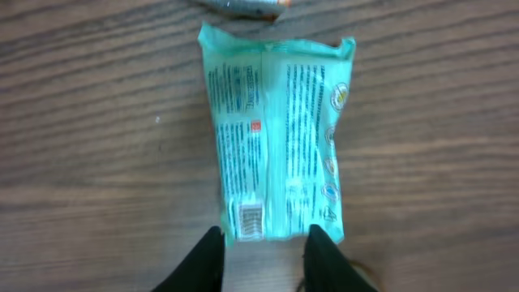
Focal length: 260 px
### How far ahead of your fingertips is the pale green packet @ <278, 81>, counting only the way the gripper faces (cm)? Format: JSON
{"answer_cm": 5.3}

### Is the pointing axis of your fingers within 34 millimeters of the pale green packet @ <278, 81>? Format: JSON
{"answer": false}

